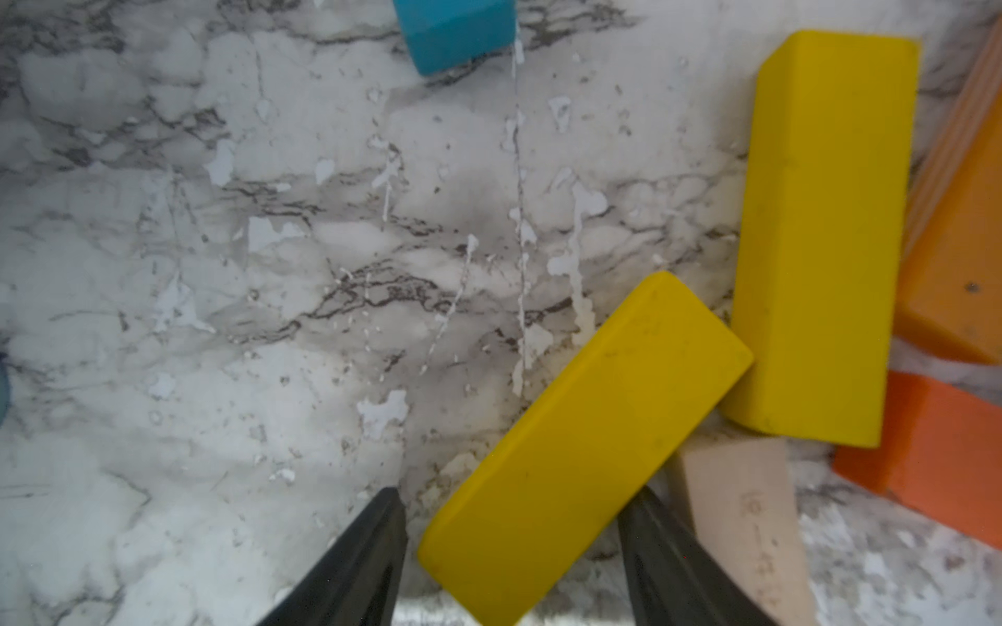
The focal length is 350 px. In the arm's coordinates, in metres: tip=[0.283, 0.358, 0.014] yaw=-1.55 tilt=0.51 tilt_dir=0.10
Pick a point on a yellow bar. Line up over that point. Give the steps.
Yellow bar: pixel (819, 251)
Going straight down, the gripper lands at: (505, 510)
Offset right in the image: about 0.075 m
Offset up in the image: about 0.064 m
Image right, in the arm's axes = (cos(yaw), sin(yaw)) = (cos(-1.55), sin(-1.55)) = (0.021, -1.000)
Image up, in the arm's axes = (-sin(yaw), cos(yaw)) = (1.000, 0.021)
Move = offset right * image right + offset up * image up = 0.075 * (0.021, -1.000) + 0.064 * (1.000, 0.021) = (0.066, -0.074) m
Goal = tip + move = (0.283, 0.358) + (0.066, -0.074) = (0.349, 0.284) m
Length of the move = sqrt(0.066^2 + (-0.074)^2) = 0.099 m
Lined up before the move (within 0.02 m)? 0.099 >= 0.02, so no
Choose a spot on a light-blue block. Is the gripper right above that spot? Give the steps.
Light-blue block: pixel (454, 31)
Going straight down, the gripper lands at: (505, 510)
Offset right in the image: about -0.015 m
Offset up in the image: about 0.117 m
Image right, in the arm's axes = (cos(yaw), sin(yaw)) = (cos(-1.55), sin(-1.55)) = (0.021, -1.000)
Image up, in the arm's axes = (-sin(yaw), cos(yaw)) = (1.000, 0.021)
Move = offset right * image right + offset up * image up = -0.015 * (0.021, -1.000) + 0.117 * (1.000, 0.021) = (0.117, 0.017) m
Goal = tip + move = (0.283, 0.358) + (0.117, 0.017) = (0.400, 0.375) m
Length of the move = sqrt(0.117^2 + 0.017^2) = 0.118 m
Lined up (within 0.02 m)? 0.118 >= 0.02, so no
